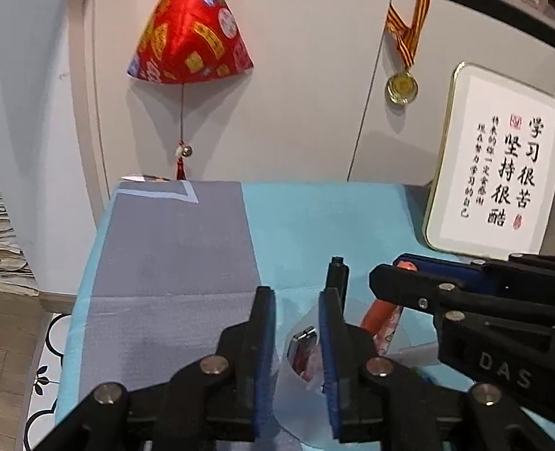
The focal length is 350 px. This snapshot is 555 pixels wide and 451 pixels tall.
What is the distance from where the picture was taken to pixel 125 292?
305mm

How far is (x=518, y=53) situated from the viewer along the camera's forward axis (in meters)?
0.57

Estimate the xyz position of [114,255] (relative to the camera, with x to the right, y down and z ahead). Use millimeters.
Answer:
(-172, 33, 337)

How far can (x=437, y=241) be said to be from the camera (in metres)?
0.40

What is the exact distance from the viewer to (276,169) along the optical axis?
27.82 inches

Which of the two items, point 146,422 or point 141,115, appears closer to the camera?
point 146,422

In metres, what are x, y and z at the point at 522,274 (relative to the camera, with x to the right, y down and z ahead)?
(0.115, 0.025, 0.135)

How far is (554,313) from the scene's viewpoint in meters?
0.09

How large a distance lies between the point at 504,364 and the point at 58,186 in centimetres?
72.2

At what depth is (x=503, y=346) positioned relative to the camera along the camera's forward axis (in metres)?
0.08

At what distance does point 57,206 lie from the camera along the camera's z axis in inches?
24.23

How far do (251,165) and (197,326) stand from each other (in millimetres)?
453

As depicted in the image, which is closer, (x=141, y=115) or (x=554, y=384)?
(x=554, y=384)

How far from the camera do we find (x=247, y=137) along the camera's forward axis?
651 mm

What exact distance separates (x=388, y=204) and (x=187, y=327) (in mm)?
324

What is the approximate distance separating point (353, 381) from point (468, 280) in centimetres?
10.6

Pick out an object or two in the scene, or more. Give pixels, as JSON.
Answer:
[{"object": "silver pen clip", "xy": [302, 342]}, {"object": "transparent pouch", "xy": [299, 402]}]

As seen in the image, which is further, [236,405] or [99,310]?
[99,310]
